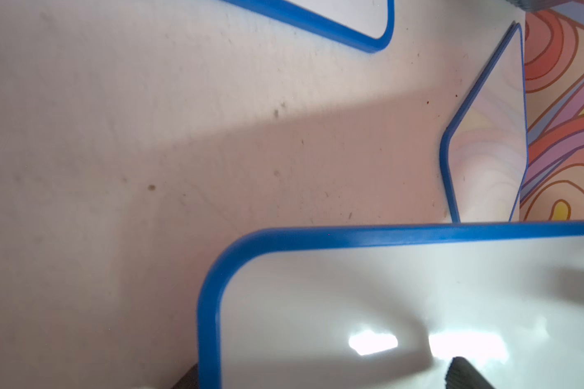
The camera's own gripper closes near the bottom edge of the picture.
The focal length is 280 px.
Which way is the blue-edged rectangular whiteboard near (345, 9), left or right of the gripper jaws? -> right
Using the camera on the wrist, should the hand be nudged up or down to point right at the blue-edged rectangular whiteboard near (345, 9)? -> up
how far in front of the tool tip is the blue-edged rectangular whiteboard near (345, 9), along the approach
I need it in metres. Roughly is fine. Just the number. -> 0.09
